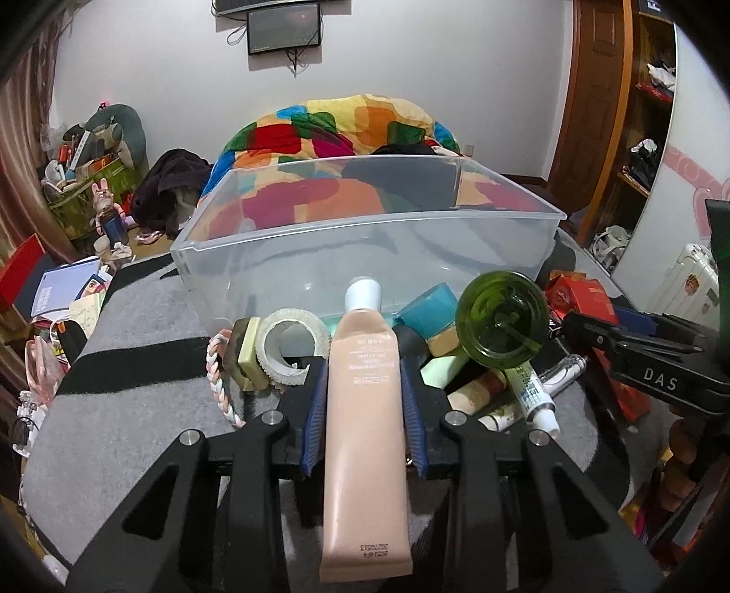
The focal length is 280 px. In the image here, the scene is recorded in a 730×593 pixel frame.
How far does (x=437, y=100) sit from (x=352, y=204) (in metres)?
1.73

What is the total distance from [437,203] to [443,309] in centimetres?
20.3

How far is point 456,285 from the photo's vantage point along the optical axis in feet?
0.62

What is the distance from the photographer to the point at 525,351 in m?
0.10

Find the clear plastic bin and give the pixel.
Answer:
(365,224)

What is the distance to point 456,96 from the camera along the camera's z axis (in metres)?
1.46

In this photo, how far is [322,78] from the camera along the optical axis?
1.25 metres

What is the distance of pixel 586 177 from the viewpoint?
1475 mm

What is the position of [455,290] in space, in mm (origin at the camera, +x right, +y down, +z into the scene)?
(63, -3, 190)

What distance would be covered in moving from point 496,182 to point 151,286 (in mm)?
334

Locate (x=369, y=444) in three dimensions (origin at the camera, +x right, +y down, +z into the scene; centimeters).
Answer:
(0.1, 4.8, 8.0)

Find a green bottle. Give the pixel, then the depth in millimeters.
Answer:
[502,329], 105 millimeters

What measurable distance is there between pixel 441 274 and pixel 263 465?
6.04 inches

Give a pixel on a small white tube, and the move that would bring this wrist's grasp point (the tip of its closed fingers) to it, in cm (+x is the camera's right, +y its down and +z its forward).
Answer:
(531,394), offset (7.6, 1.1, -2.5)

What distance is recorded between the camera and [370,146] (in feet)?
2.61

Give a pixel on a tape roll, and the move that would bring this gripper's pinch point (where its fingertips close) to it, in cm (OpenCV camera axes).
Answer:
(291, 345), offset (-3.6, -1.0, 0.2)

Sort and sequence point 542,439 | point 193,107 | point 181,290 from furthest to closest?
point 193,107
point 181,290
point 542,439

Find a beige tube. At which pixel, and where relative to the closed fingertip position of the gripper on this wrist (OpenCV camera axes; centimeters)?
(365, 438), offset (0.0, 1.1, -4.9)

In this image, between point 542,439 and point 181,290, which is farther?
point 181,290

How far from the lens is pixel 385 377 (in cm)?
10.3

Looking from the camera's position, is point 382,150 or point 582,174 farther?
point 582,174

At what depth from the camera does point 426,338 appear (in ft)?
0.48
